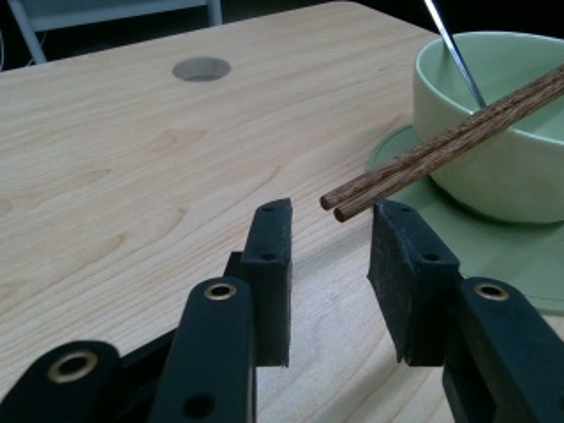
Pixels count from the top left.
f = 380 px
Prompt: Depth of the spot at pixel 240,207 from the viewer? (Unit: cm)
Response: 21.3 centimetres

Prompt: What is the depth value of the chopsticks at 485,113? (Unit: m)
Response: 0.136 metres

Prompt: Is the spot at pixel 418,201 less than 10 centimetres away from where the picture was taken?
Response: no

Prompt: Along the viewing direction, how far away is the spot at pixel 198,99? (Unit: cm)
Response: 29.7 centimetres

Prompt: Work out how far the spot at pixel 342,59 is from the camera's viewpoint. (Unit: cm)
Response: 35.5 centimetres

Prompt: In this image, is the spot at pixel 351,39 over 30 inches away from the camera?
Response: no

